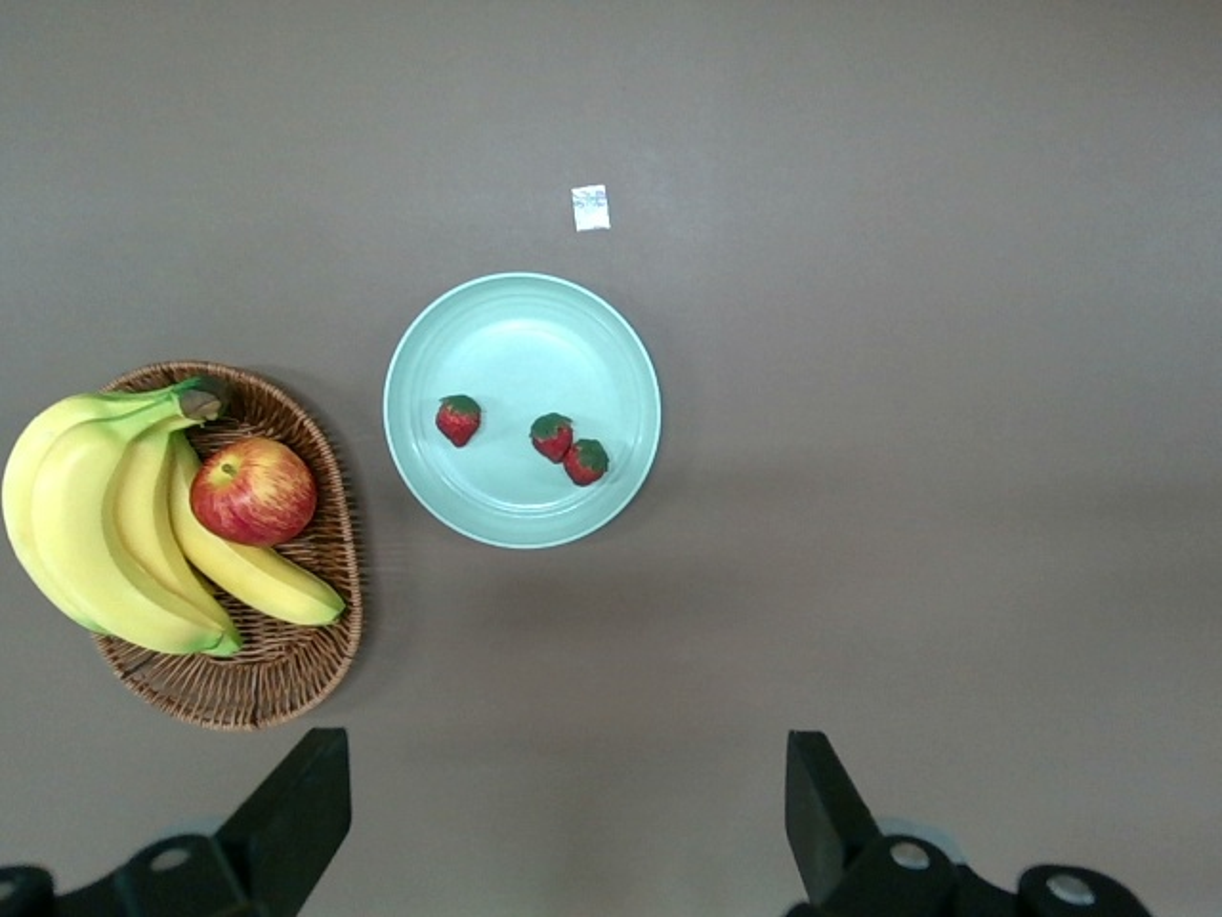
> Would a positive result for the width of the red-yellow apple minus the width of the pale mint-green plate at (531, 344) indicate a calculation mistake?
Yes.
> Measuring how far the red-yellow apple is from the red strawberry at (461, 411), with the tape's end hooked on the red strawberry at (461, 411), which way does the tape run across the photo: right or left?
Left.
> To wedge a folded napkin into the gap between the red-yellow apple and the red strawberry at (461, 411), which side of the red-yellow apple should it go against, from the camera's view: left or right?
Right.
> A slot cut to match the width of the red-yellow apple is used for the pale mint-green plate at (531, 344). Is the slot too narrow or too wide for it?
Too narrow.
